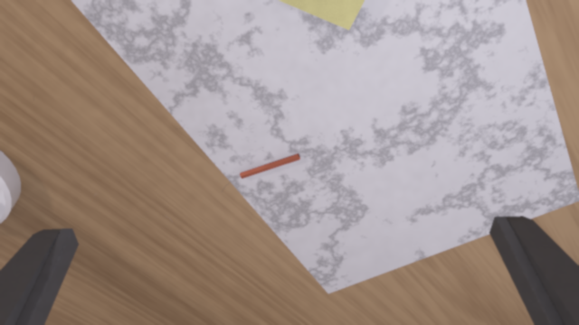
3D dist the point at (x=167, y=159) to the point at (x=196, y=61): 8.6 cm
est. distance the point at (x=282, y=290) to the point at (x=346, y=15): 27.9 cm
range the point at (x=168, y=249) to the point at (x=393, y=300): 22.5 cm
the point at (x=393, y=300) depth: 48.0 cm
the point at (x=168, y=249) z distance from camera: 42.6 cm
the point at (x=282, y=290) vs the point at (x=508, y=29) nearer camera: the point at (x=508, y=29)
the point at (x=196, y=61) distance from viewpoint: 31.5 cm
